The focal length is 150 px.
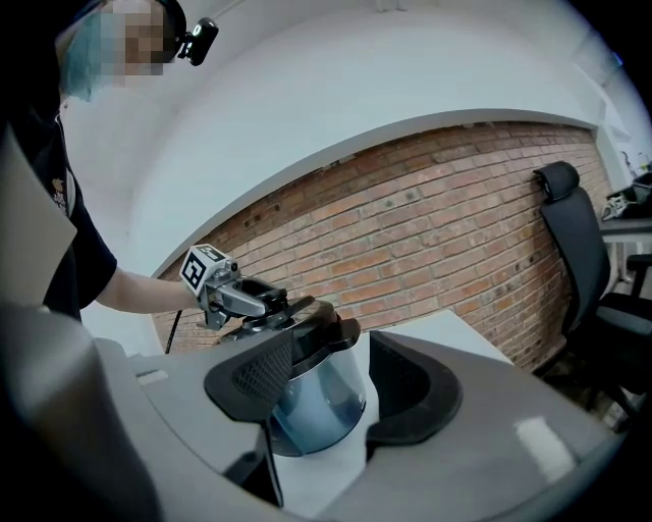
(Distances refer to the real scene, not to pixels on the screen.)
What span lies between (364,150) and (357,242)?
1.260ft

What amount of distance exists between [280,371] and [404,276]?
1.776ft

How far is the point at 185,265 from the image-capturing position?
0.734 ft

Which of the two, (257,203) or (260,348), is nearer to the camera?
(260,348)

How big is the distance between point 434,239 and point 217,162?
1002mm

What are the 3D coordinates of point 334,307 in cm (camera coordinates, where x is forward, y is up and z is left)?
(60.7, -20.1, -2.6)

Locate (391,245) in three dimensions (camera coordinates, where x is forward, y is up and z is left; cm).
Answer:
(54.1, 4.6, -23.3)

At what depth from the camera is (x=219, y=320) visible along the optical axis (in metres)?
0.252

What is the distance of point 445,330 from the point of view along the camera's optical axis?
37.6 cm

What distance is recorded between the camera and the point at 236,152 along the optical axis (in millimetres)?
545

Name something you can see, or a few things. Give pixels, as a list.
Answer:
- rice cooker (316, 398)

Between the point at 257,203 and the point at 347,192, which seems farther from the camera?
the point at 257,203

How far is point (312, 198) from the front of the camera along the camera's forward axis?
61.9cm

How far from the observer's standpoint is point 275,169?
501 mm

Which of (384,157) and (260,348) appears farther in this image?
(384,157)

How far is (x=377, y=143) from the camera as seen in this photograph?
0.488 metres

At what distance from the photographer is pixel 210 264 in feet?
0.747

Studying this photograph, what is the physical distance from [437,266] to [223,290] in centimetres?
63.5
